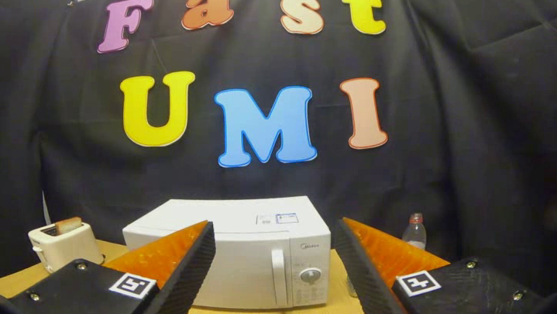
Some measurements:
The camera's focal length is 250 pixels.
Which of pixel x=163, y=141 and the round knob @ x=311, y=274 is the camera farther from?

Pixel x=163, y=141

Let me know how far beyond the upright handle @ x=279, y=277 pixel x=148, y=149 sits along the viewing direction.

436 millimeters

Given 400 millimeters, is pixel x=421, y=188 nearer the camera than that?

No

